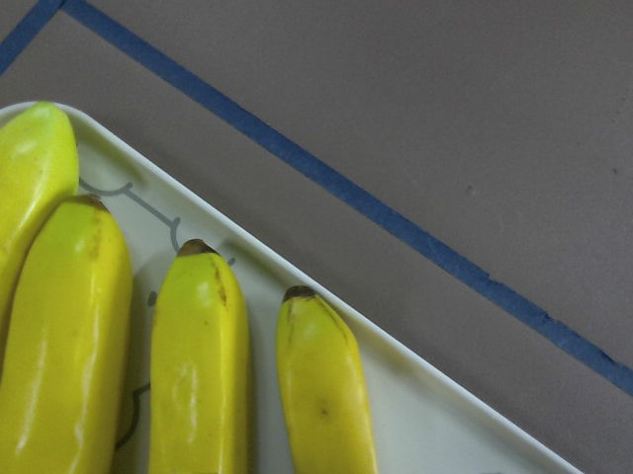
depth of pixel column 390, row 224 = 20.5 cm
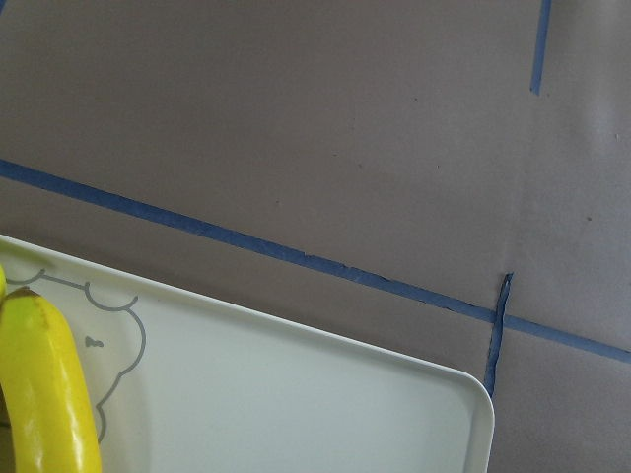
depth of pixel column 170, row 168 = 30.5 cm
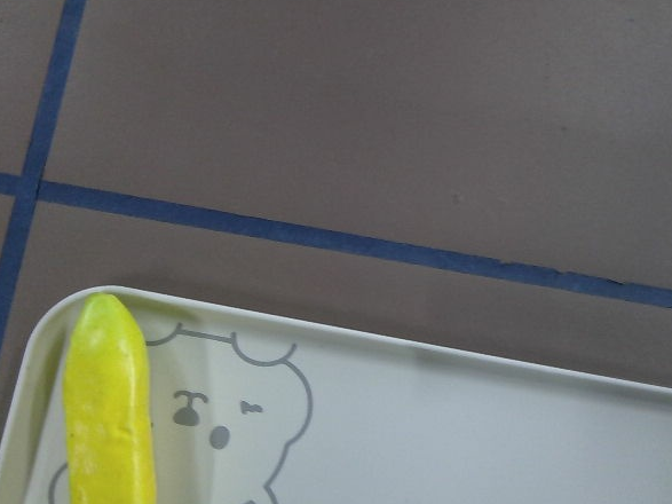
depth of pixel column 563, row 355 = 27.1 cm
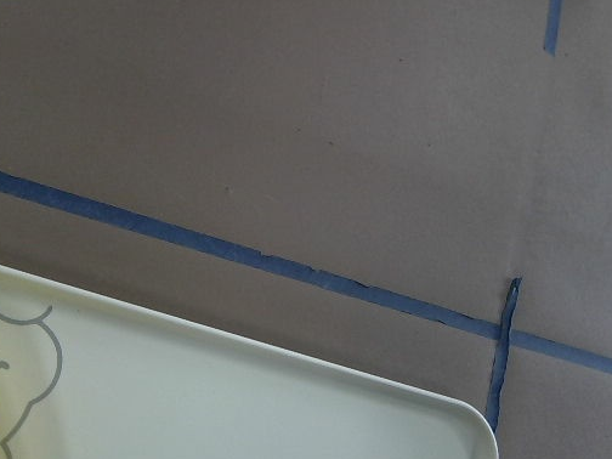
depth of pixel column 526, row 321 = 37.4 cm
